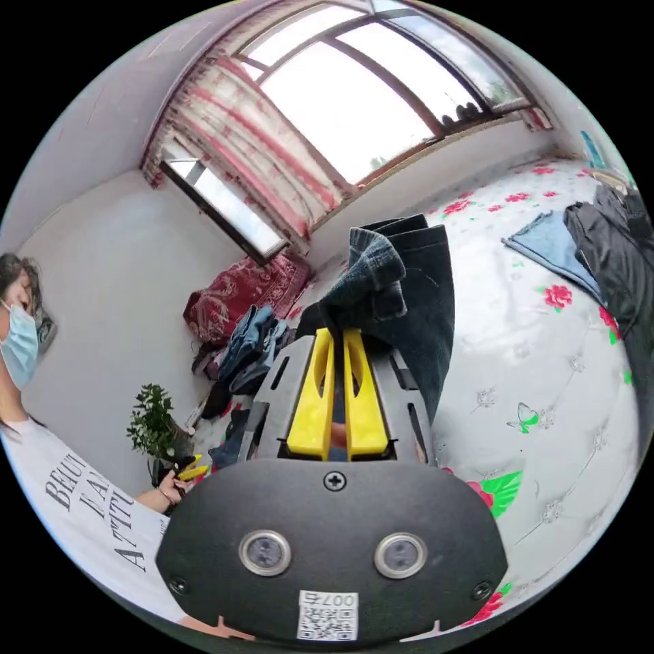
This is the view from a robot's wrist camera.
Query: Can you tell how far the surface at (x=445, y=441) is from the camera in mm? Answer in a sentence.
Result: It's roughly 255 mm from the lens.
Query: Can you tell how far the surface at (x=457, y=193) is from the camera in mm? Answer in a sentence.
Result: It's roughly 919 mm from the lens.
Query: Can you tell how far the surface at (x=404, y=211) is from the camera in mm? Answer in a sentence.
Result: It's roughly 1200 mm from the lens.
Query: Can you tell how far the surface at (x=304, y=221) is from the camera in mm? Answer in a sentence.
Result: It's roughly 1444 mm from the lens.
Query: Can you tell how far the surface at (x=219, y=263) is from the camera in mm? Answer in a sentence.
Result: It's roughly 1645 mm from the lens.
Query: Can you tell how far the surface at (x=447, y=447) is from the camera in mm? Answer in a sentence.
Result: It's roughly 244 mm from the lens.
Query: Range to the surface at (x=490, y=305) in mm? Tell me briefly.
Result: 352 mm or so.
